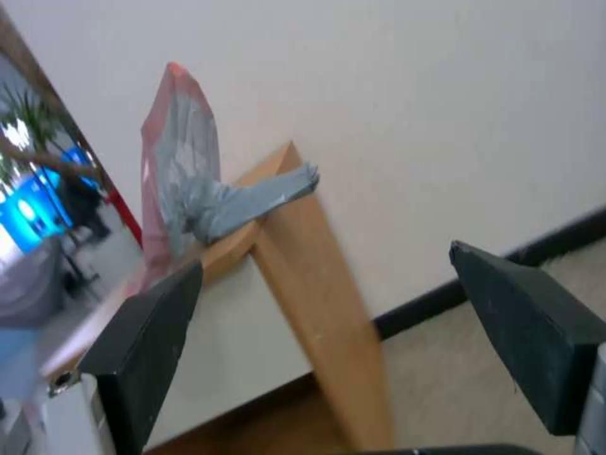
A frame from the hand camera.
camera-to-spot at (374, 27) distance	584 mm
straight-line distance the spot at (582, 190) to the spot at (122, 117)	1005 mm
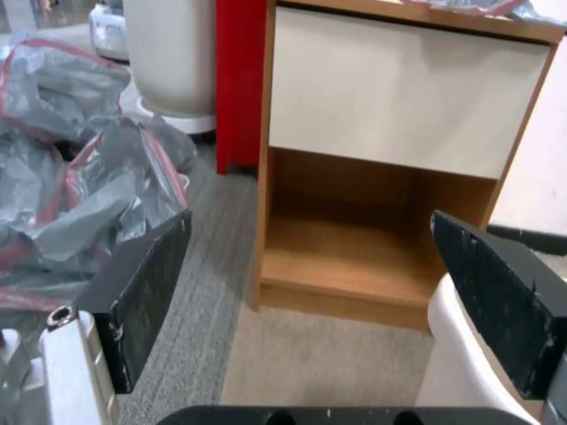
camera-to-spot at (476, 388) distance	208 mm
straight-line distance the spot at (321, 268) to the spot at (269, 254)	109 mm
